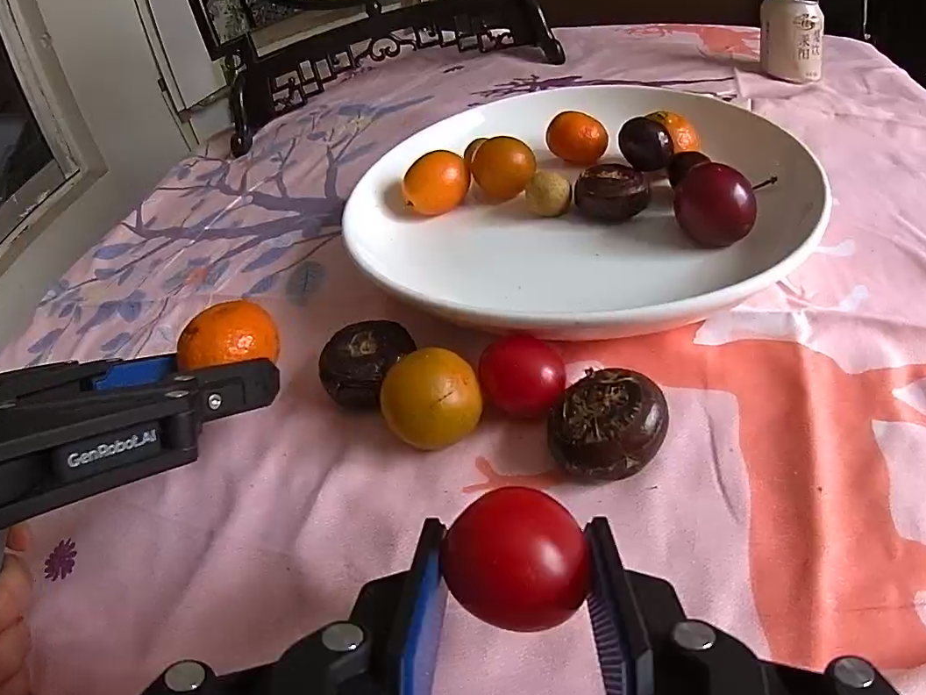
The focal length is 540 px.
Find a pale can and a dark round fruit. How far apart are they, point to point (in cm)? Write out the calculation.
Pale can: at (792, 21), depth ~ 36.1 cm
Dark round fruit: at (607, 425), depth ~ 16.7 cm
Offset in the image plane ~ 42.1 cm
Depth offset = 36.1 - 16.7 = 19.4 cm
Total distance = sqrt(offset in the image plane**2 + depth offset**2) = sqrt(42.1**2 + 19.4**2) = 46.4 cm
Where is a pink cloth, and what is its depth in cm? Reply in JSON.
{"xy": [919, 461], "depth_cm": 15.4}
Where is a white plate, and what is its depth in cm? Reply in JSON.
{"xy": [505, 267], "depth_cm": 25.4}
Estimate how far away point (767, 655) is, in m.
0.129
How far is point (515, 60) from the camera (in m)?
0.524
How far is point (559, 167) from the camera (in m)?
0.313
